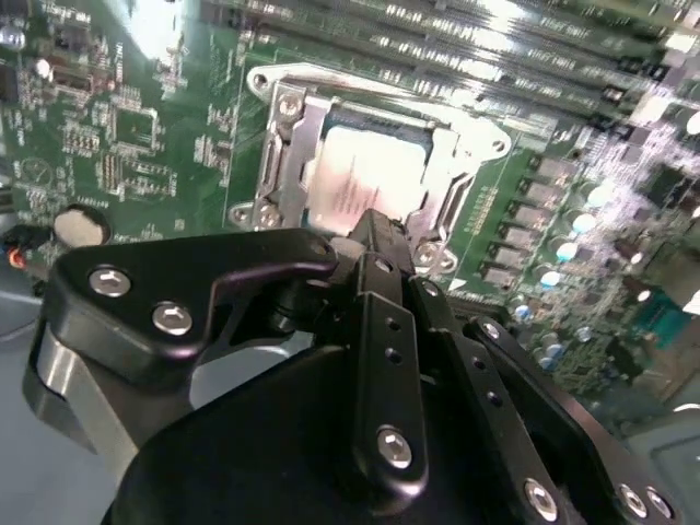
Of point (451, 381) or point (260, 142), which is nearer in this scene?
point (451, 381)

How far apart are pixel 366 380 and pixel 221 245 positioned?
0.145 ft

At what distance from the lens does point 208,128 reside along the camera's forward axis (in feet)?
0.556

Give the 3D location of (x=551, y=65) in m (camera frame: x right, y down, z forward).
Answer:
(0.074, -0.071, 0.155)

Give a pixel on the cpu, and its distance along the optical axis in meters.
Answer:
[361,181], 0.172 meters

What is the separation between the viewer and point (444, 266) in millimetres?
201

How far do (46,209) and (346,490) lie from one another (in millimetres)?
191

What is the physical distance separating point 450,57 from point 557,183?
69mm

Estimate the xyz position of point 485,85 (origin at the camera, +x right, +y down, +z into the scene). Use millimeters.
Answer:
(51, -65, 159)

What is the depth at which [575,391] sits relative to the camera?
9.53 inches

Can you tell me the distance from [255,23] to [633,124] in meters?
0.137

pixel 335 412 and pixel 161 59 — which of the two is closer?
pixel 335 412

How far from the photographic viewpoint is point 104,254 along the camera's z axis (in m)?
0.075

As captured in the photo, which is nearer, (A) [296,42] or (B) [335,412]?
(B) [335,412]

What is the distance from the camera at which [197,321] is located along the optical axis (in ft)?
0.237

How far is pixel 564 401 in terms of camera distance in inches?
3.98

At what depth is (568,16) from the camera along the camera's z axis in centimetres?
14.7

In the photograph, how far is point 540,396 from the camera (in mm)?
99

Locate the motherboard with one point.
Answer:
(143,131)
